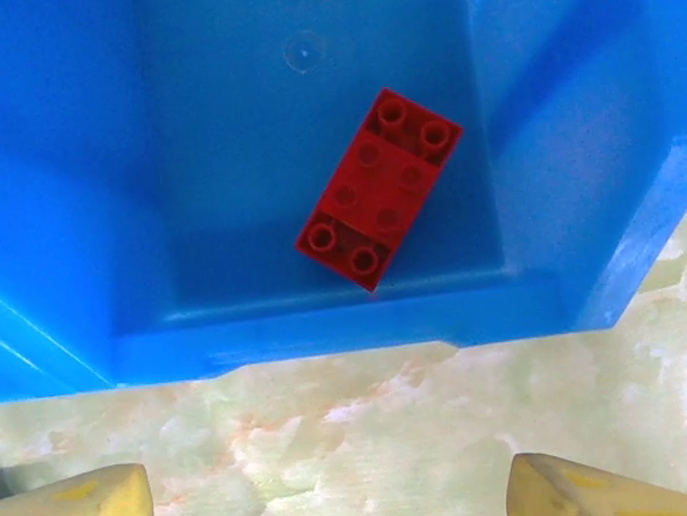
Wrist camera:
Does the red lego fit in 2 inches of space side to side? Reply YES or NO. YES
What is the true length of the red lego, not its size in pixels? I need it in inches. 2.5 inches
